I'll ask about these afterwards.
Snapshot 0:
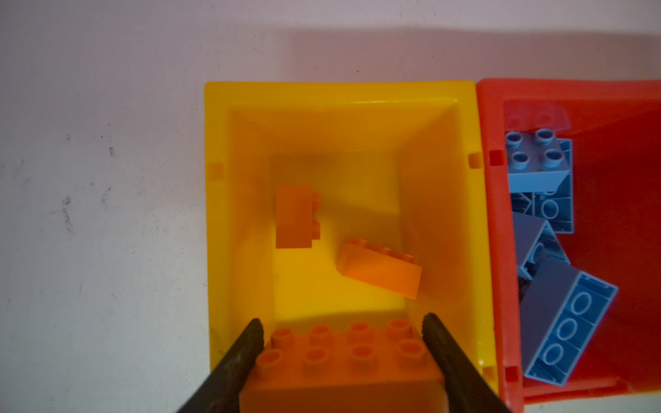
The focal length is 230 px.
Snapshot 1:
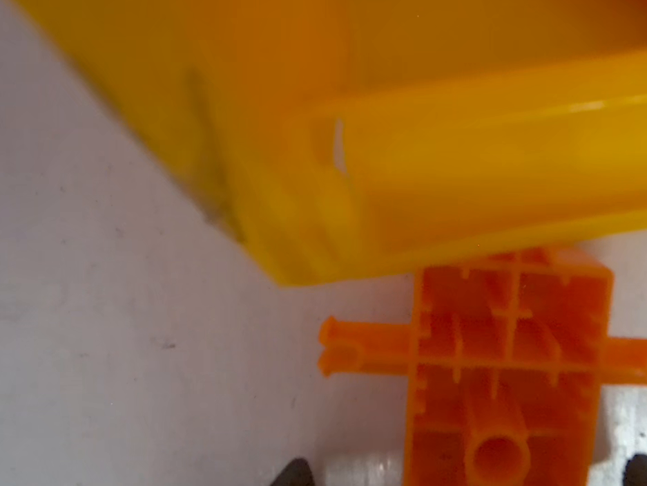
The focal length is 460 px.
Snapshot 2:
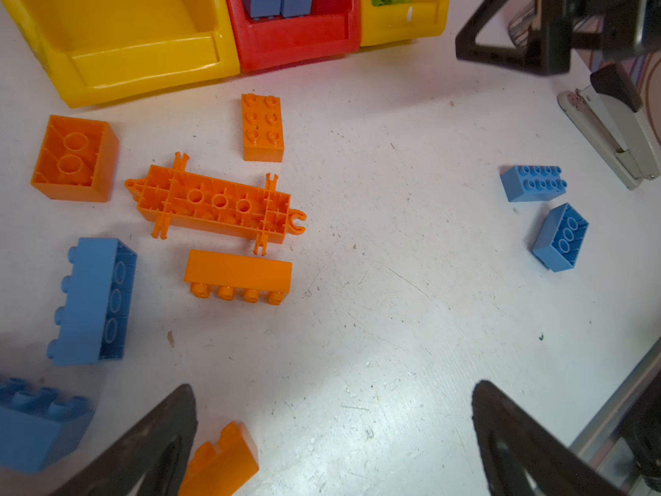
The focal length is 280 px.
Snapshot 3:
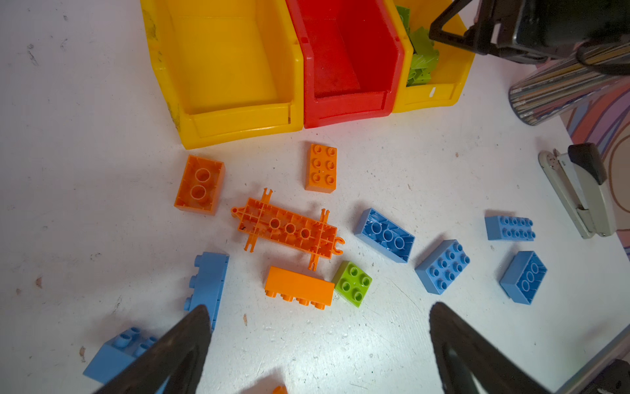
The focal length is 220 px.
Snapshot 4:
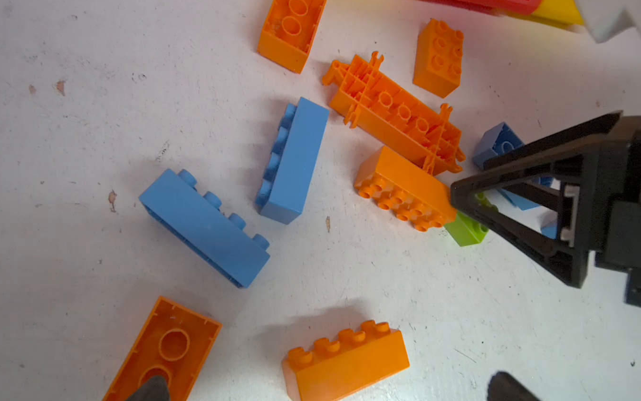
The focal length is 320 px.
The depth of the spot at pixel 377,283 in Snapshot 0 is 0.141 m.
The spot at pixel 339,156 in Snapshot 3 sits 0.283 m from the camera.
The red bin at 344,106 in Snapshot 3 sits 0.254 m from the camera.
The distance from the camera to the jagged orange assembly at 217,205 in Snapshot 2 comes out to 0.202 m.
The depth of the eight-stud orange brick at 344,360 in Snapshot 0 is 0.078 m.
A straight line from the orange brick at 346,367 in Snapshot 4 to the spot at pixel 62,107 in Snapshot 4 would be 0.198 m long.
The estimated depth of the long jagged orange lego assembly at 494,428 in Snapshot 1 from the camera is 0.068 m.
